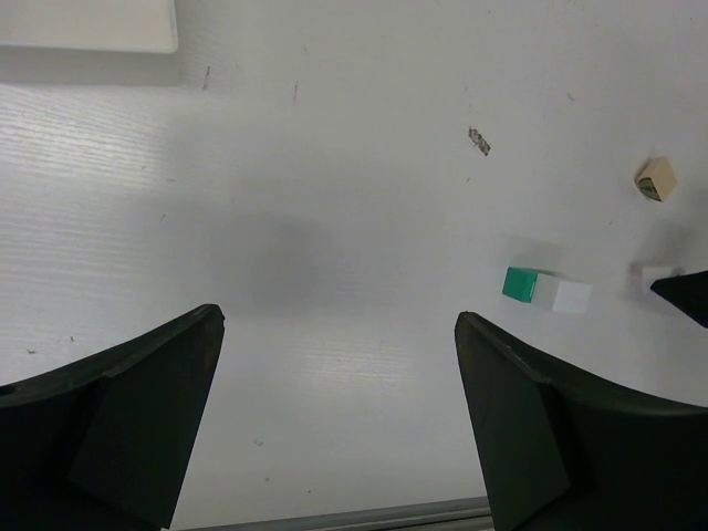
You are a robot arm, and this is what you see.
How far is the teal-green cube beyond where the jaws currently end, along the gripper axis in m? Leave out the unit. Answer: 0.182
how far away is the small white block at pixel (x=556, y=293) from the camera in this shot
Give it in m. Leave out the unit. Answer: 0.399
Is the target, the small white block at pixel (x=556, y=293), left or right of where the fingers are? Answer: right
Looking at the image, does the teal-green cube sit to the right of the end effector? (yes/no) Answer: Yes
